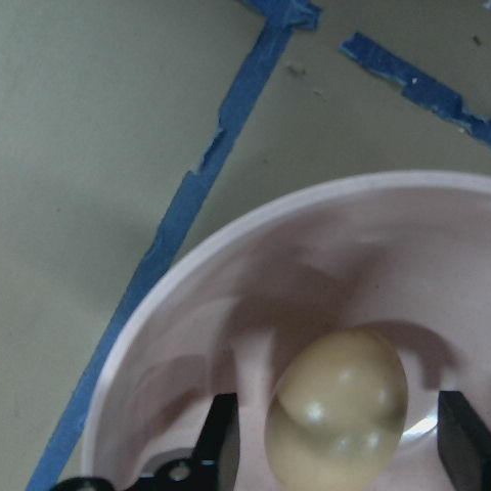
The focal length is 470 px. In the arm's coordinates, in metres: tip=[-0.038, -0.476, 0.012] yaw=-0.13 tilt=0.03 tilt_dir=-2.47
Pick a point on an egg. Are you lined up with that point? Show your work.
Egg: pixel (336, 414)
Where the gripper would land: (336, 417)
Offset right in the image ≈ 0.000 m
Offset up in the image ≈ 0.010 m
Image right, in the arm's axes = (cos(yaw), sin(yaw)) = (cos(-0.13), sin(-0.13)) = (0.992, -0.130)
Image up, in the arm's axes = (-sin(yaw), cos(yaw)) = (0.130, 0.992)
Move = offset right · image right + offset up · image up = 0.000 · (0.992, -0.130) + 0.010 · (0.130, 0.992) = (0.001, 0.010) m
Goal = tip + move = (-0.038, -0.476) + (0.001, 0.010) = (-0.037, -0.466) m
Length of the move = √(0.001² + 0.010²) = 0.010 m
Lined up (within 0.02 m)? 0.010 < 0.02, so yes
